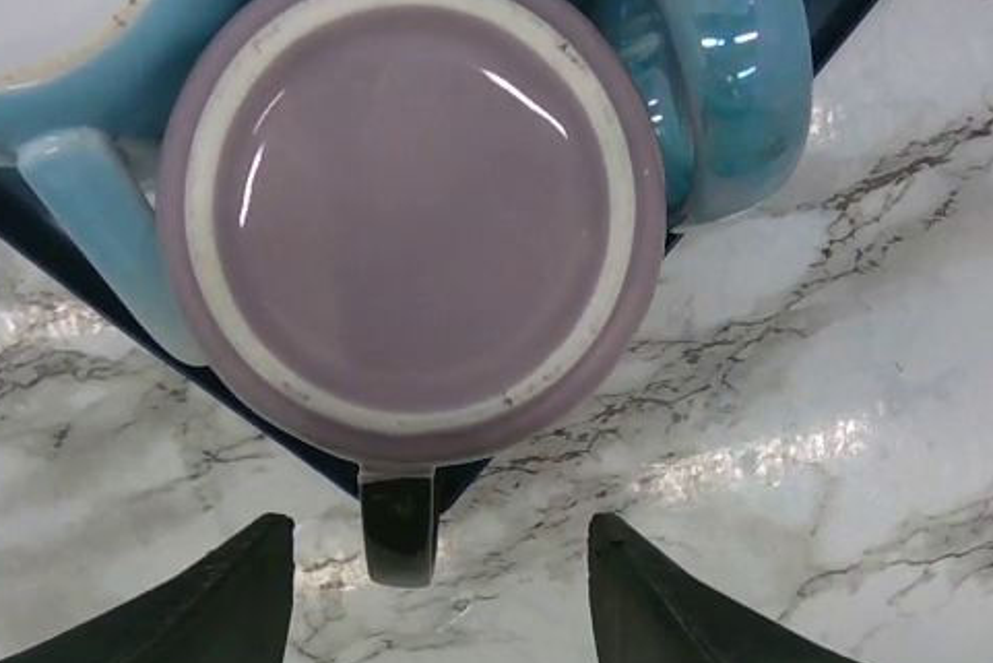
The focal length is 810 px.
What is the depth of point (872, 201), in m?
0.214
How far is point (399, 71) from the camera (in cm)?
12.3
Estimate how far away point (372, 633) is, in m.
0.236
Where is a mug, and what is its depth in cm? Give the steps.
Pixel: (413, 228)
Opposite edges: (254, 2), (567, 411)
Size in pixels = sqrt((567 - 254)^2 + (411 - 2)^2) = 515 px
True size: about 8.0 cm
Distance = focal length * true size / size in pixels = 810 * 8.0 / 515 = 12.6 cm
